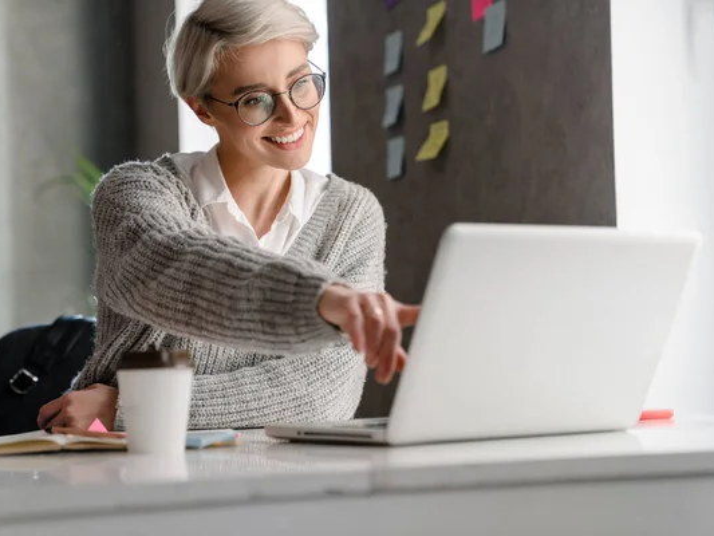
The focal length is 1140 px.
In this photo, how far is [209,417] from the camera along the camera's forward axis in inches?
58.9

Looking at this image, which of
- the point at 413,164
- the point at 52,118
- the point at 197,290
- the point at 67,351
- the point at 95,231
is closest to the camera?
the point at 197,290

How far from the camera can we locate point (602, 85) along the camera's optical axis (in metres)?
2.24

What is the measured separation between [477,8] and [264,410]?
55.8 inches

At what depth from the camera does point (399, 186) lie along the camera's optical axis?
3.00 meters

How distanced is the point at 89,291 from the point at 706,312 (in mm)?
2444

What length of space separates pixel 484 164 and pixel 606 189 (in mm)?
456

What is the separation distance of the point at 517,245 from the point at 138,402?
348mm

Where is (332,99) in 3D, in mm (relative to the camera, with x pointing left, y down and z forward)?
(71, -494, 3361)

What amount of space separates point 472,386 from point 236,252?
12.5 inches

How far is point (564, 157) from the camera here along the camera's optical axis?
2.36 meters

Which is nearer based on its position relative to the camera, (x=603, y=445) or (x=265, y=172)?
(x=603, y=445)

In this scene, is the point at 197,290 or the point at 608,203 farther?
the point at 608,203

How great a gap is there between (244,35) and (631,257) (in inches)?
32.0

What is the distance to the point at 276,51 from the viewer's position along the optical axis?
1.66 metres

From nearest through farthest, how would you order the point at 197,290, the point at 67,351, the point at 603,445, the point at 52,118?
the point at 603,445
the point at 197,290
the point at 67,351
the point at 52,118

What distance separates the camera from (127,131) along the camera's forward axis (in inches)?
165

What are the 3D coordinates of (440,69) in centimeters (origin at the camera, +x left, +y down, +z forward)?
(-20, -49, 279)

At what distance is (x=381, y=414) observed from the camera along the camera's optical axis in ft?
10.3

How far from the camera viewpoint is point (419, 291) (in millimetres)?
2903

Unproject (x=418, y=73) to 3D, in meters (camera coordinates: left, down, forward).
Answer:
(-0.16, -0.49, 2.90)

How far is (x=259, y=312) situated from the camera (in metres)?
1.12

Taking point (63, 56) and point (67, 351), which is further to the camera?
point (63, 56)
